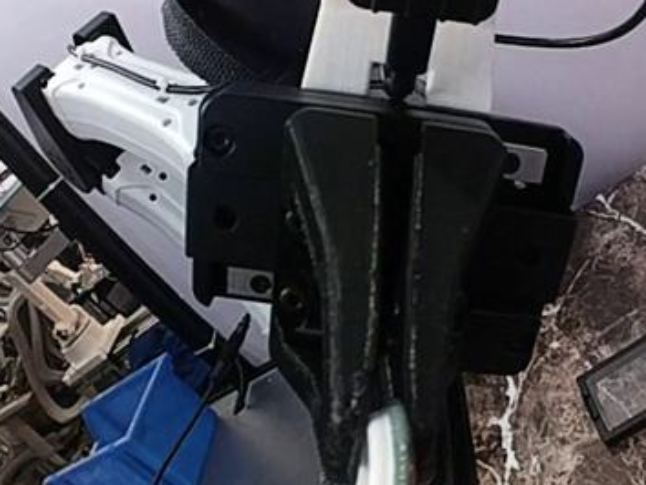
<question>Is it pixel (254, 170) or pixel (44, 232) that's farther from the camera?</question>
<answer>pixel (44, 232)</answer>
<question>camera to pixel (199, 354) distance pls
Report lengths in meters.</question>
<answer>0.800</answer>
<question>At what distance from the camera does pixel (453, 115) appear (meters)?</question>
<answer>0.153</answer>
